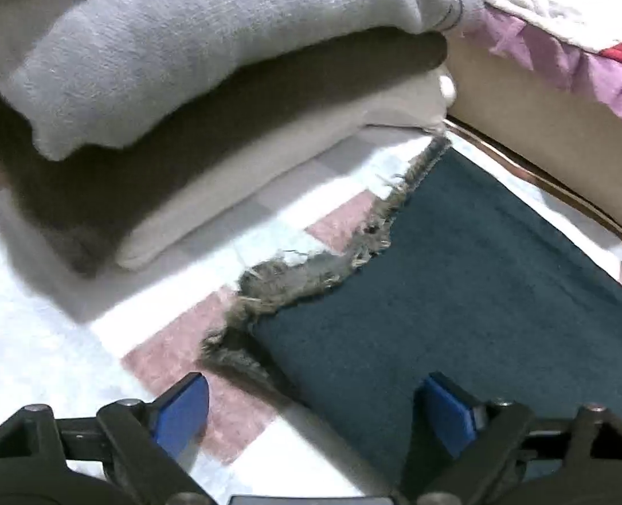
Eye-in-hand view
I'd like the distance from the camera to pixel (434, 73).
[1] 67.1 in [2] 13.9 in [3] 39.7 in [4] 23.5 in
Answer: 2
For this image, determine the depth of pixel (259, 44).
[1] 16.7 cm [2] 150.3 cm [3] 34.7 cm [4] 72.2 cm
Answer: 1
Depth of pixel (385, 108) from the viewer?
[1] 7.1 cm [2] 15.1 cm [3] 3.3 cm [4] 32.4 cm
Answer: 4
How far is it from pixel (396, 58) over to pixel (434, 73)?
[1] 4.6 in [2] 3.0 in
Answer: 2
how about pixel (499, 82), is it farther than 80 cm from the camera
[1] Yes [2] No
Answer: 2
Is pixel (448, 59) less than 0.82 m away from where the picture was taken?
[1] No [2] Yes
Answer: 2
